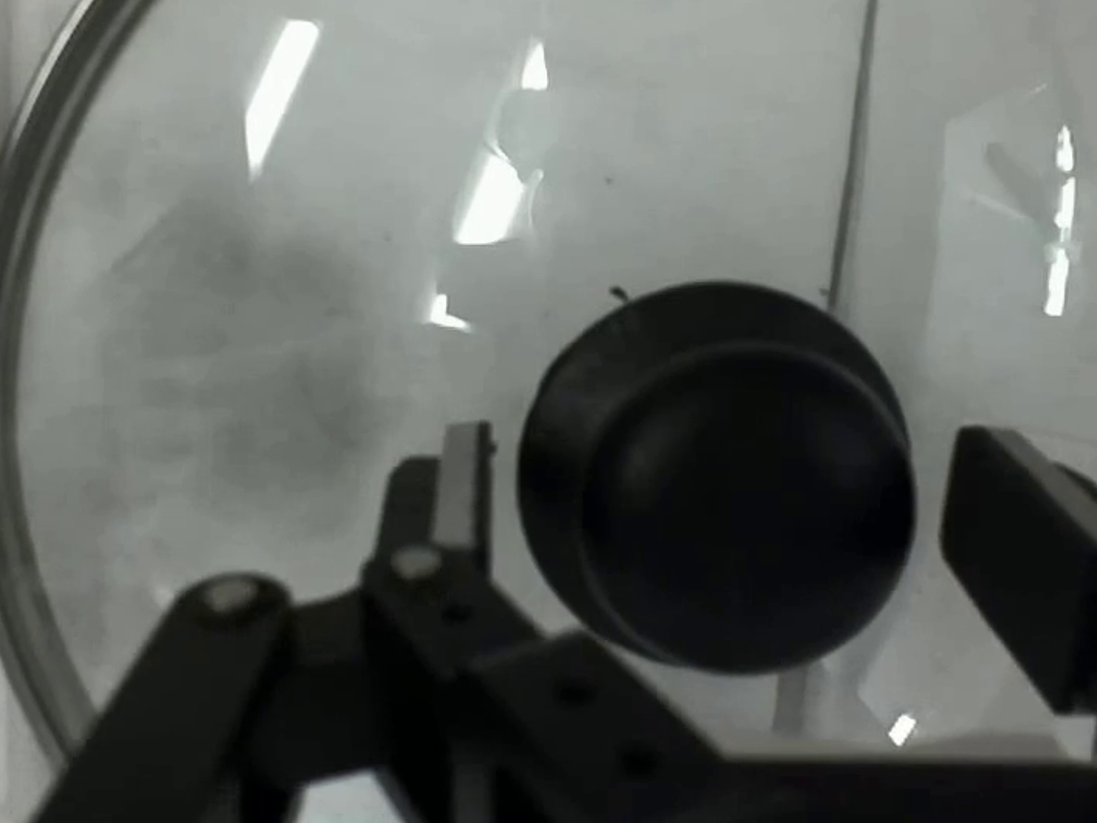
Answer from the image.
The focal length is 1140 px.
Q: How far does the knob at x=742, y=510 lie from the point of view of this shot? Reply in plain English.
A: Measured from the camera, the knob at x=742, y=510 is 15.6 centimeters away.
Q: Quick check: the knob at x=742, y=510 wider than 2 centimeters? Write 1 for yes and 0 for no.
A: 1
